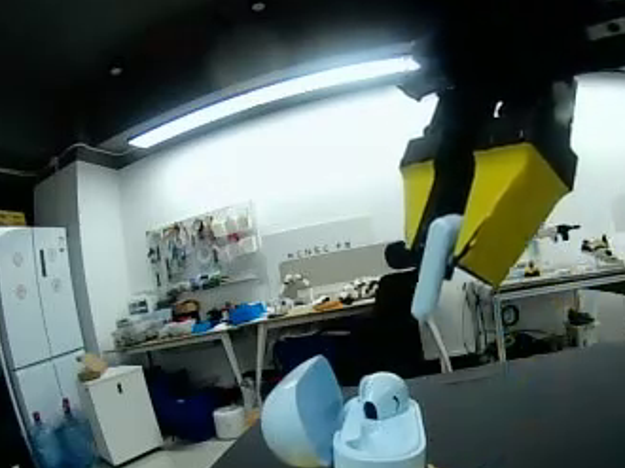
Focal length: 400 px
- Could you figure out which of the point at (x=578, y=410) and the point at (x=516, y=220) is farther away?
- the point at (x=578, y=410)
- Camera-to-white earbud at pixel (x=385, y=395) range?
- 0.10 metres
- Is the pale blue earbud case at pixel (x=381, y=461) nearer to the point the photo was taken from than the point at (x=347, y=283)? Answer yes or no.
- yes
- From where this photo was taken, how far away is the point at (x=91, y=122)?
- 3.45 metres
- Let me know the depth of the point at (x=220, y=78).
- 3.16 metres
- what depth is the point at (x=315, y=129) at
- 3.38 metres
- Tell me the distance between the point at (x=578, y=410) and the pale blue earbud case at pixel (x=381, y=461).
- 0.44 metres
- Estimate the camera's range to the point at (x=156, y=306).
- 3.53 metres
